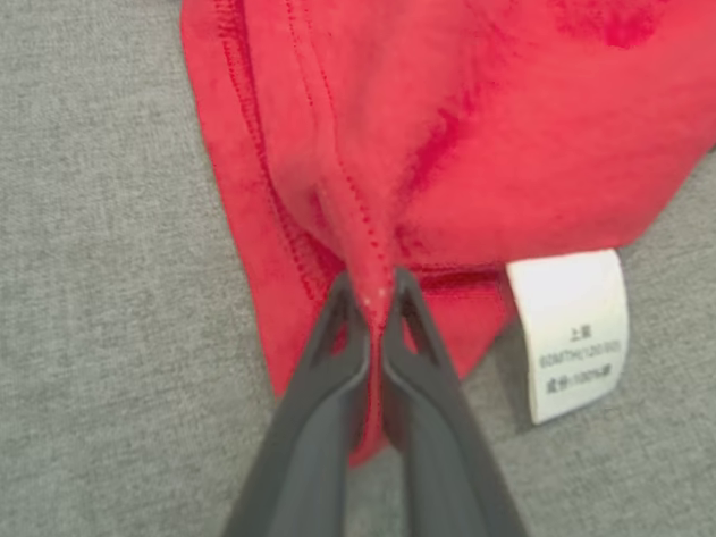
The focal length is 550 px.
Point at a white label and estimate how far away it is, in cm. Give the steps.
Pixel: (569, 287)
Opposite edges: (562, 256), (586, 405)
Size in the image = √((586 − 562)² + (405 − 256)²) = 151 px
Real size ≈ 3.1 cm
Depth = focal length × real size / size in the image = 550 × 3.1 / 151 = 11.3 cm
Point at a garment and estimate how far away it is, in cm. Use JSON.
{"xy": [488, 35], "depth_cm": 15.6}
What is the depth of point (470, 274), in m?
0.124
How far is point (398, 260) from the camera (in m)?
0.112
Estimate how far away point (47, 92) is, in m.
0.145
